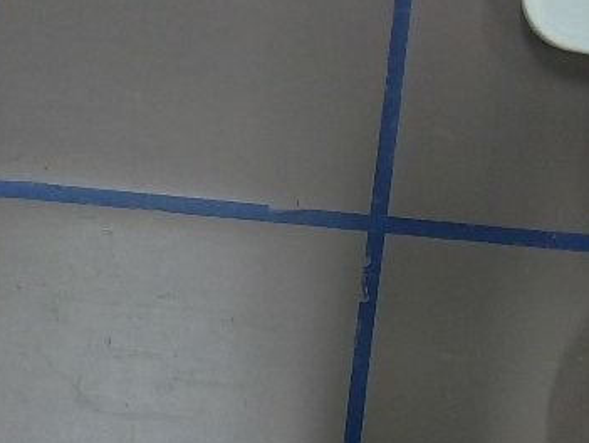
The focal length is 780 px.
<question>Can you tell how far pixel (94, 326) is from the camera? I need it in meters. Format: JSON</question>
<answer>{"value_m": 0.460}</answer>
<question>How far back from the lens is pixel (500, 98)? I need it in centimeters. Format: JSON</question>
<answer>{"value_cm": 46.4}</answer>
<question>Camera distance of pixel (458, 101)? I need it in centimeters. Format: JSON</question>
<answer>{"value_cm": 46.3}</answer>
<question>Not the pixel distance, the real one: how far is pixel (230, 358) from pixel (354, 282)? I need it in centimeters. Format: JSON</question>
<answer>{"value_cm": 8.7}</answer>
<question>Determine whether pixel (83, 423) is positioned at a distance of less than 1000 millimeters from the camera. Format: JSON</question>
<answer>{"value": true}</answer>
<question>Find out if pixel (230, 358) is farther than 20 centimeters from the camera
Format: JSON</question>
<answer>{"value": true}</answer>
